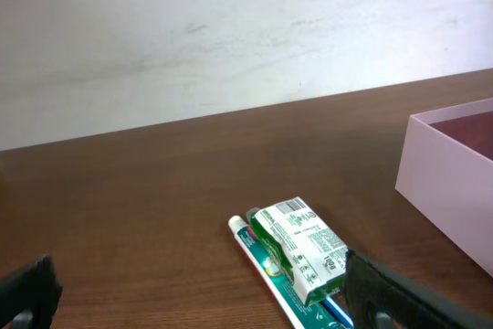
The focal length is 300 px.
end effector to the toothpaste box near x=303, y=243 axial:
12.1 centimetres
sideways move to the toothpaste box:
Right by 8.3 centimetres
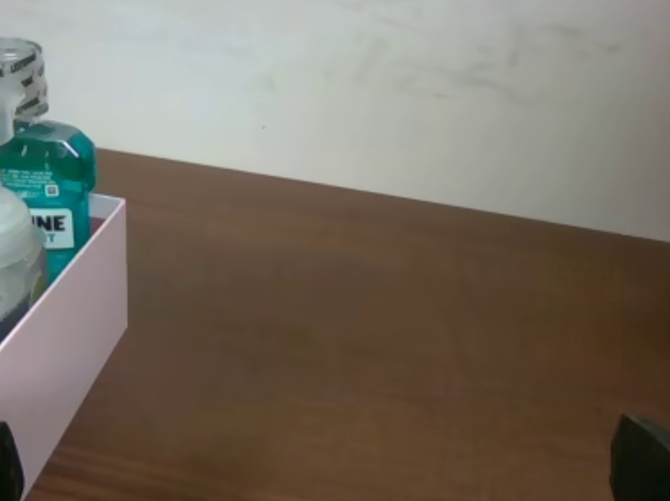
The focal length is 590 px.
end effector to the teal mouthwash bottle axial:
20.7 centimetres
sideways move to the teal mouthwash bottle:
Left by 12.8 centimetres
